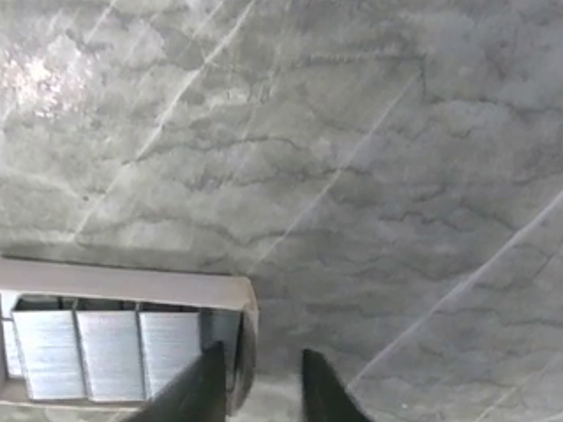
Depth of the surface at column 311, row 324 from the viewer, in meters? 0.158 m
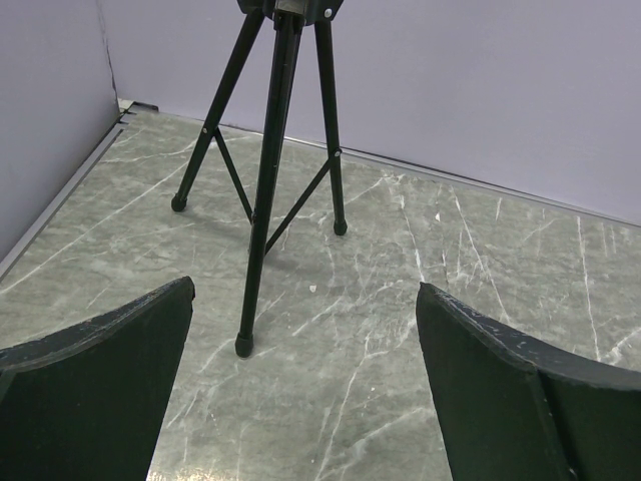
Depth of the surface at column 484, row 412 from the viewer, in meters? 0.087 m
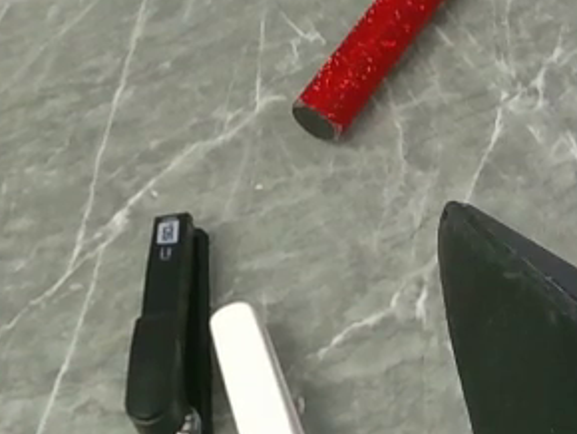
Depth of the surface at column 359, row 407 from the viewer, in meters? 0.456 m
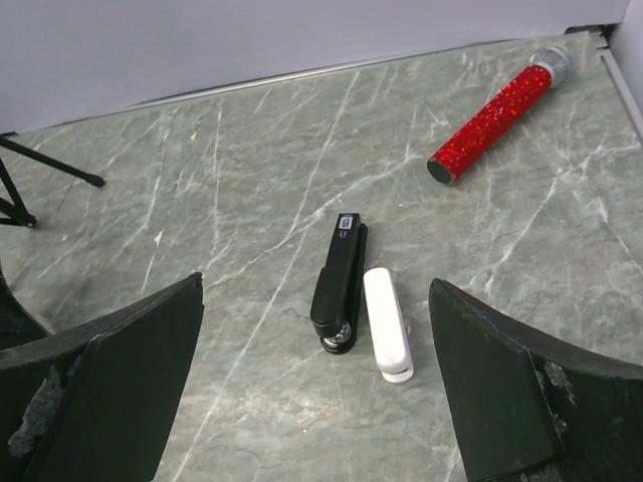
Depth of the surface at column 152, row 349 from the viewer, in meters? 0.107 m
